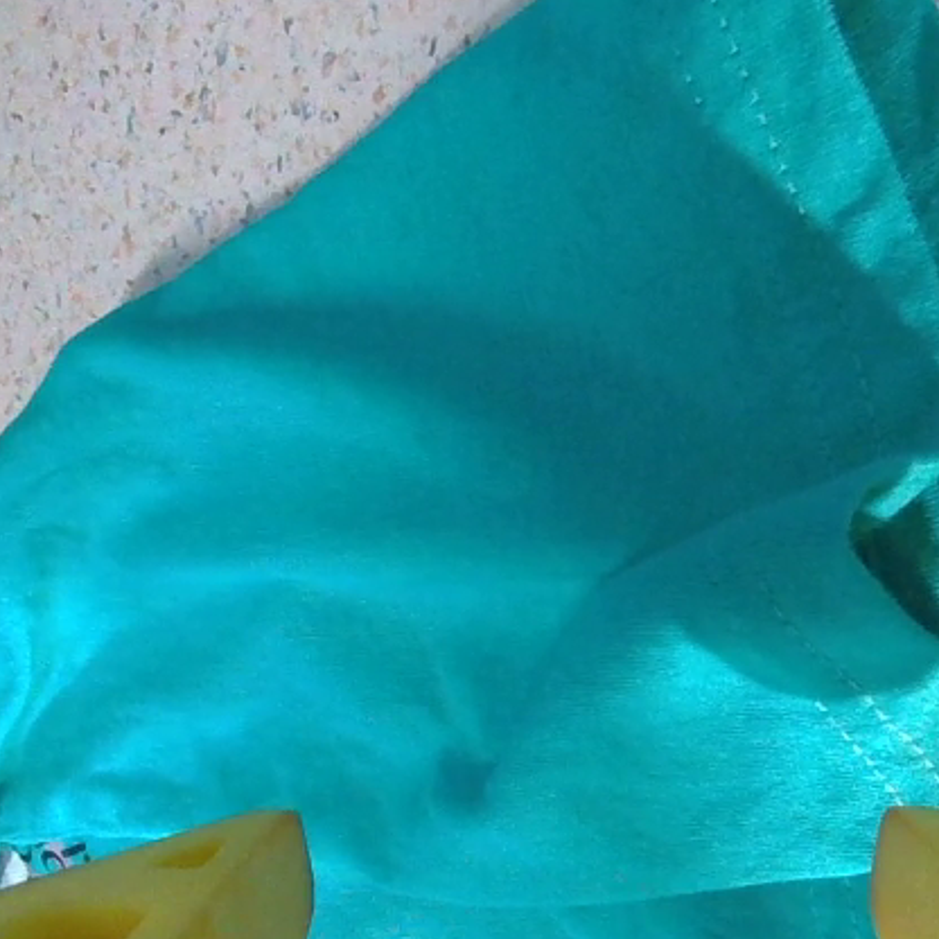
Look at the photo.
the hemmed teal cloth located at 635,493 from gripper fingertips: 5.3 centimetres
